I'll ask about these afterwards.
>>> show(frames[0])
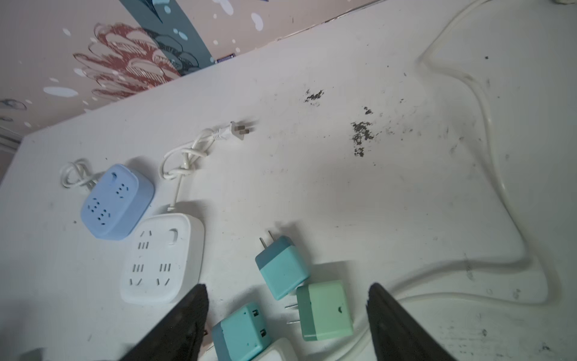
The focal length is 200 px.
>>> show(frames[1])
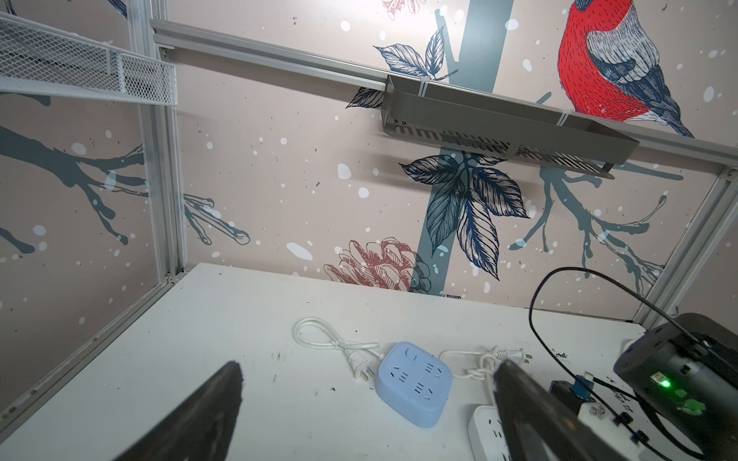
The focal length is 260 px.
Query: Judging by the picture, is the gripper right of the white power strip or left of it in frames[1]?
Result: Left.
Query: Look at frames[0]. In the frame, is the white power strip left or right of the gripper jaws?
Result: Left.
